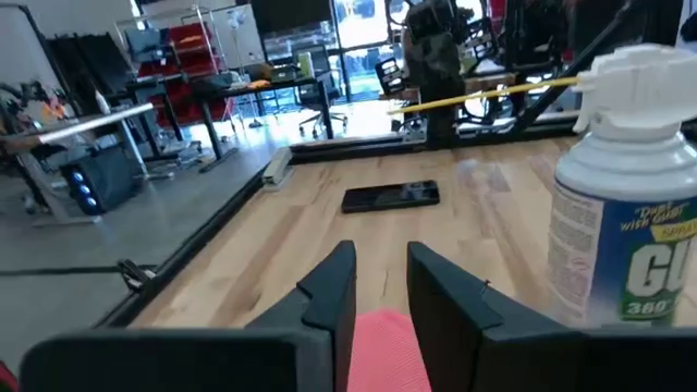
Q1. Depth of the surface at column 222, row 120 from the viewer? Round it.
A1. The surface at column 222, row 120 sits about 496 cm away.

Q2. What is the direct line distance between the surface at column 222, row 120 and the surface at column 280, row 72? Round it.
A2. My estimate is 174 cm.

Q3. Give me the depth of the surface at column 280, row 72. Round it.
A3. I'd estimate 361 cm.

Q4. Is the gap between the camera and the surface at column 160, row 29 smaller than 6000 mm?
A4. yes

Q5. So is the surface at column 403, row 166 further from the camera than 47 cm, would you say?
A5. yes

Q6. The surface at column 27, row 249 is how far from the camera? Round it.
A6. Estimated at 292 cm.

